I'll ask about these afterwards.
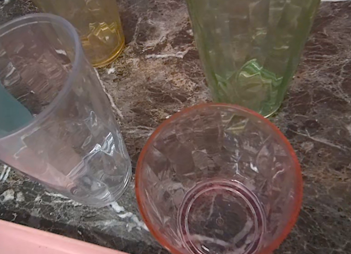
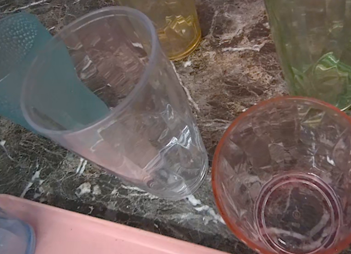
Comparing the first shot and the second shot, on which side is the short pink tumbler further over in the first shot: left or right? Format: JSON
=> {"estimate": "left"}
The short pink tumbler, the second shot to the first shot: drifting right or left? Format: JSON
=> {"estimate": "left"}
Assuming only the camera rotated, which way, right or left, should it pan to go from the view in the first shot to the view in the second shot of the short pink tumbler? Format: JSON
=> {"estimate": "left"}
